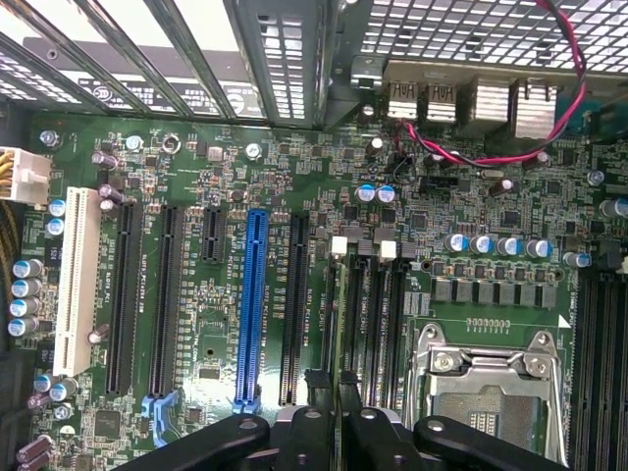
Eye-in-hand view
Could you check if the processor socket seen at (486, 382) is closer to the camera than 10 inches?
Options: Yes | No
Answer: Yes
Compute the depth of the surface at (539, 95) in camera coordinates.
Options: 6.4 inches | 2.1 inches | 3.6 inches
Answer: 6.4 inches
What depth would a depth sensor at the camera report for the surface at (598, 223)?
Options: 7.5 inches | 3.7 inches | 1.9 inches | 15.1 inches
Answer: 7.5 inches
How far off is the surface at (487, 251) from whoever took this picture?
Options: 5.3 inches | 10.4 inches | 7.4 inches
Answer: 7.4 inches
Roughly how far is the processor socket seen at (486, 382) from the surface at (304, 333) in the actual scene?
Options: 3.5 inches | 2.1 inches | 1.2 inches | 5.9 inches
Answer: 3.5 inches
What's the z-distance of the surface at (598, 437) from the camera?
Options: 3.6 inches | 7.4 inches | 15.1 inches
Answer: 7.4 inches
